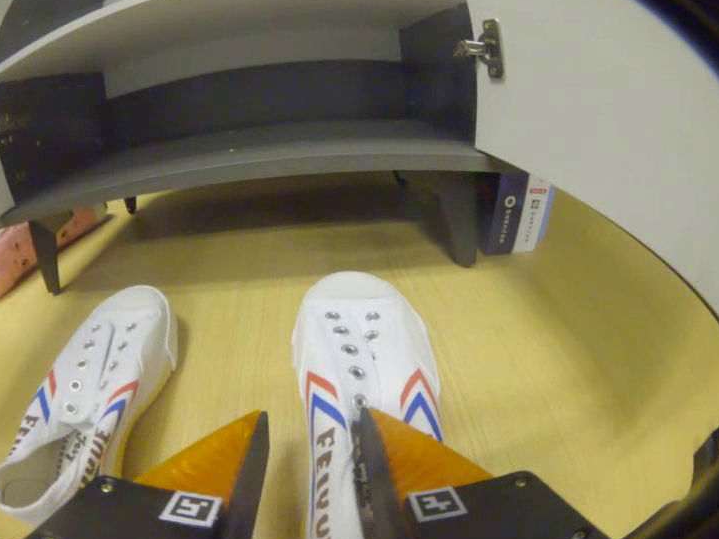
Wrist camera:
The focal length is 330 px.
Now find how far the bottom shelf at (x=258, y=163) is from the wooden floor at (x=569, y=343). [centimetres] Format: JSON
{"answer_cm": 29.4}
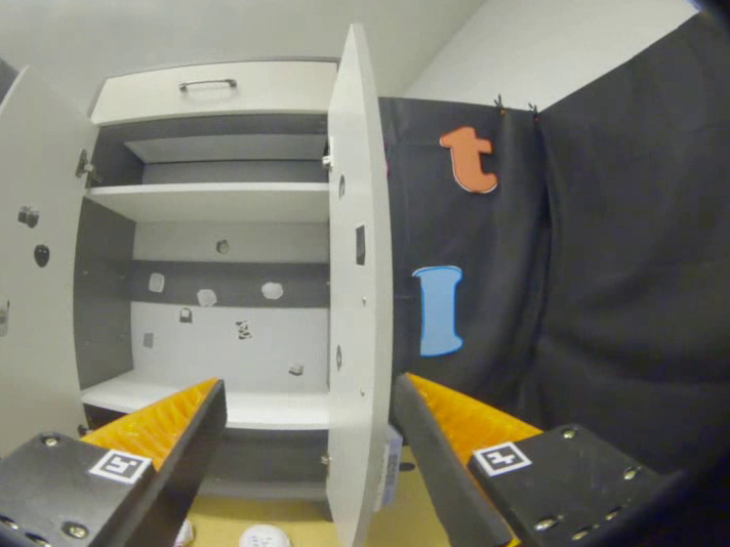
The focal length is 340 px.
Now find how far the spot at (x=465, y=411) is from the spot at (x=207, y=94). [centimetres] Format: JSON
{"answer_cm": 65.4}
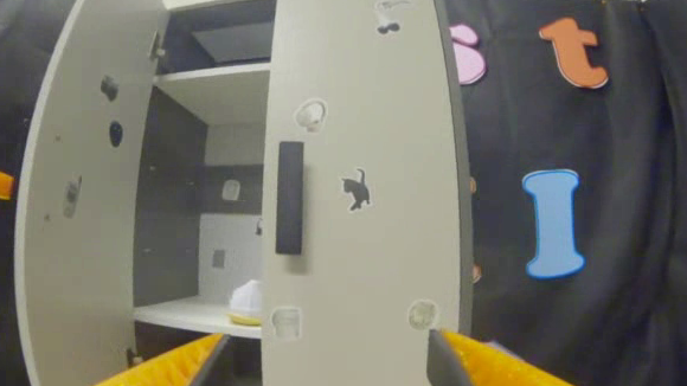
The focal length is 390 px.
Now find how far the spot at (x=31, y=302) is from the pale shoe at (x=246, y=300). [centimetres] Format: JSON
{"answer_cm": 29.7}
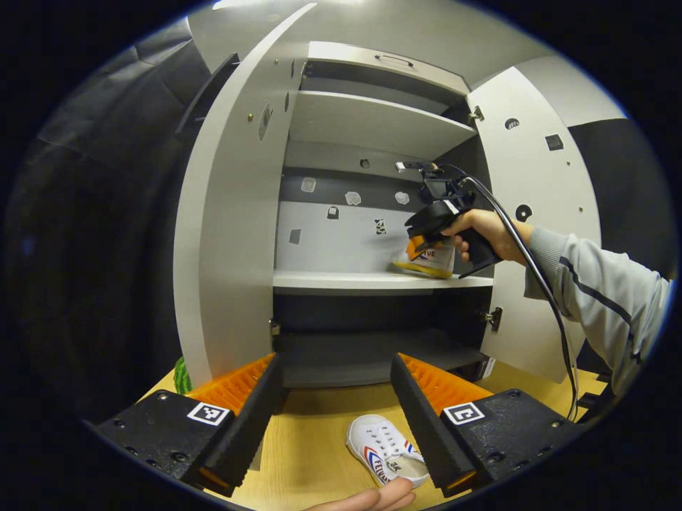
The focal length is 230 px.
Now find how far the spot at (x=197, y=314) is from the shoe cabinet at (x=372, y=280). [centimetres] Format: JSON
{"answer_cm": 31.0}
